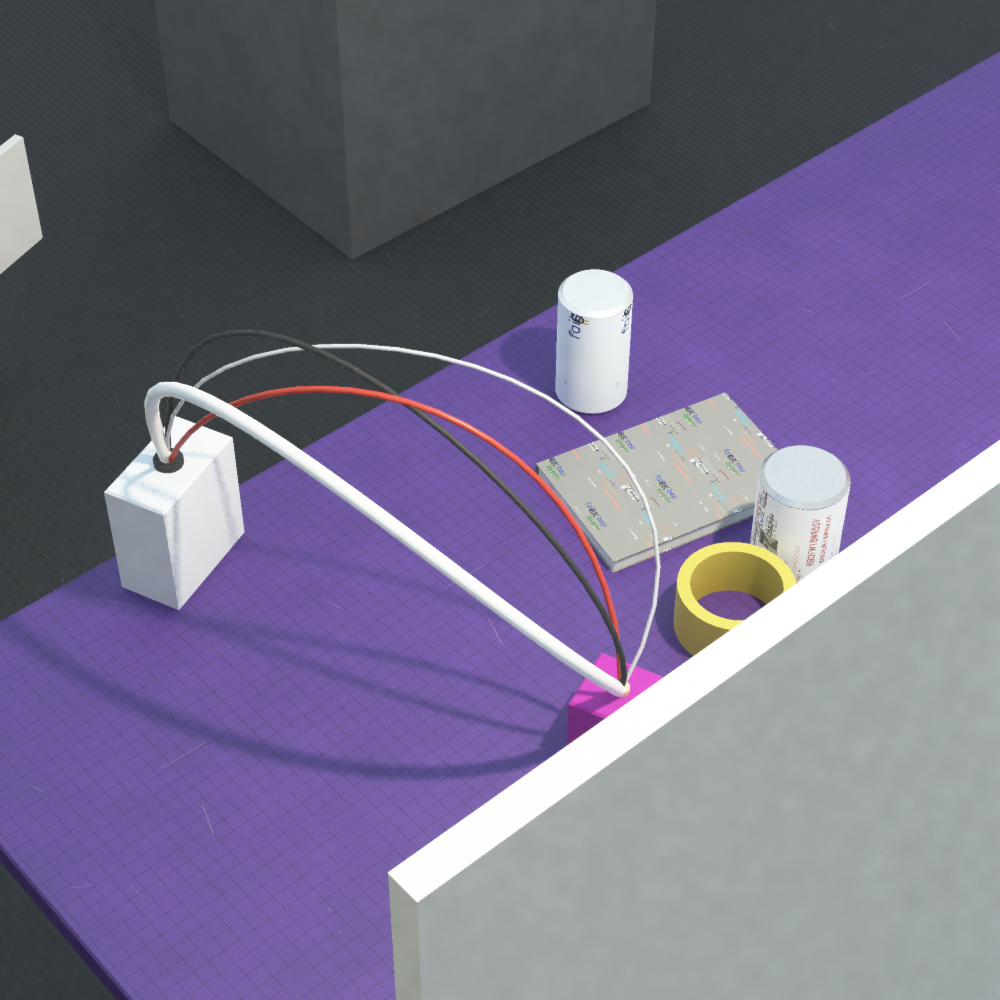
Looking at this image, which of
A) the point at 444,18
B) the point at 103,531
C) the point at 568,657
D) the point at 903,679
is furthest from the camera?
the point at 444,18

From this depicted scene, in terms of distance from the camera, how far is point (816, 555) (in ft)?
5.555

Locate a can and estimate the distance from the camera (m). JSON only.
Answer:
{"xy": [593, 341], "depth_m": 1.819}

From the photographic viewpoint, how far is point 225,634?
169.8 cm

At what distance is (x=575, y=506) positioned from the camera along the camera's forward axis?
1783mm

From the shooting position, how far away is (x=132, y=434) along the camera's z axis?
277.5 cm

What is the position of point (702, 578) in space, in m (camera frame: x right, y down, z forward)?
(0.168, 0.065, 1.710)

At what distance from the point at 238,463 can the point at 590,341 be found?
39.98 inches

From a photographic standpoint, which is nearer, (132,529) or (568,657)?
(568,657)

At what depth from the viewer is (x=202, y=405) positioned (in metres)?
1.507

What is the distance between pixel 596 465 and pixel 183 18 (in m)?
1.540

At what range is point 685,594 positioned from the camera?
5.464 feet

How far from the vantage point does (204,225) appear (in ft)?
10.154

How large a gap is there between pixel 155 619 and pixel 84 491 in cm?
102.8

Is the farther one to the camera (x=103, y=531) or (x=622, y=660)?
(x=103, y=531)

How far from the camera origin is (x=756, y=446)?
1836 mm

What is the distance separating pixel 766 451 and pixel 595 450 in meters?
0.152

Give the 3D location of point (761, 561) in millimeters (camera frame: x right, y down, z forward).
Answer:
(215, 51, 1696)
